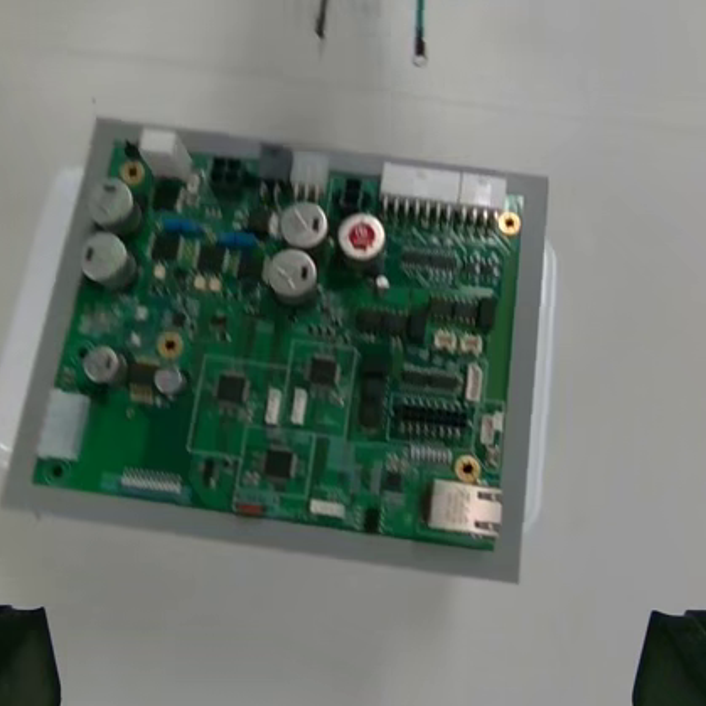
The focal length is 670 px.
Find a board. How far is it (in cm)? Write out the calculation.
Location: (396, 391)
Opposite edges: (74, 302), (508, 372)
Apparent size = √((508 - 74)² + (372 - 302)²) = 440 px
True size ≈ 17.3 cm
Distance from the camera = focal length · true size / apparent size = 670 · 17.3 / 440 = 26.3 cm
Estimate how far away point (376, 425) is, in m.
0.250
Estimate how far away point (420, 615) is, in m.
0.370
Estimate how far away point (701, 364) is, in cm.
41.0
